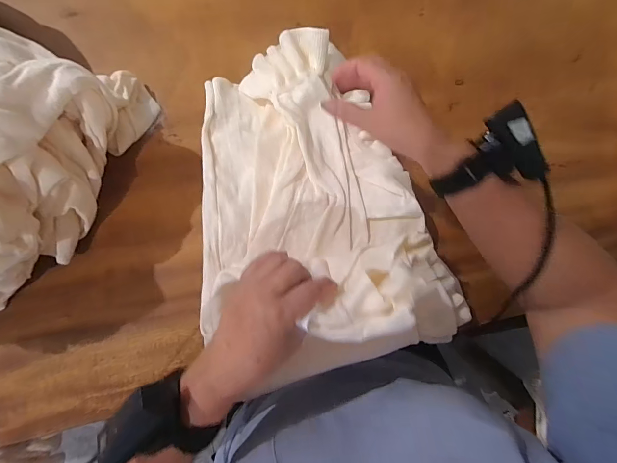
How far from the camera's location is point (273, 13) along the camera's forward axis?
50.8 centimetres

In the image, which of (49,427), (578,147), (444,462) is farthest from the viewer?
(578,147)

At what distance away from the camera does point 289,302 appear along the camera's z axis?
0.291 metres

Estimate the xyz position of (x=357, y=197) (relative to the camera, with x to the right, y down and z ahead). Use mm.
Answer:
(61, -42, 429)

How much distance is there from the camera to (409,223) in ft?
1.354

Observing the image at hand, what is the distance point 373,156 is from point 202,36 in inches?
12.03

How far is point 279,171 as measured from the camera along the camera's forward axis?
0.426 metres

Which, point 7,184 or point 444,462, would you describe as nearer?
point 444,462

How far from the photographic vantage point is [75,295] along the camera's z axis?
393mm

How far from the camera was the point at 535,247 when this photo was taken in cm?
31.4

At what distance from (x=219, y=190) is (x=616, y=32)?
0.588m

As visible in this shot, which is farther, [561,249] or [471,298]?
[471,298]

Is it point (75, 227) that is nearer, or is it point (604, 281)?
point (604, 281)

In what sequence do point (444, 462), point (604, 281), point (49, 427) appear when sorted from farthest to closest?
point (49, 427)
point (604, 281)
point (444, 462)

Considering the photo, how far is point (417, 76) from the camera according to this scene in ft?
1.578

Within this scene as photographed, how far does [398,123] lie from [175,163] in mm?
283

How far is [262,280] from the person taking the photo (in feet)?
0.990

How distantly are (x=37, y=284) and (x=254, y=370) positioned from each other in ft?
0.957

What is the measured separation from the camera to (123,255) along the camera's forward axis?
414 mm

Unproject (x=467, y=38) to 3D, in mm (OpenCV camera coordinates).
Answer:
(224, -272, 486)

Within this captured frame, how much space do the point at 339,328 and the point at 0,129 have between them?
0.340 metres

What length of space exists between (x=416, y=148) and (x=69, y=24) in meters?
0.508

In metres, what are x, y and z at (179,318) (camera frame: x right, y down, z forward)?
(-0.149, 0.100, 0.400)
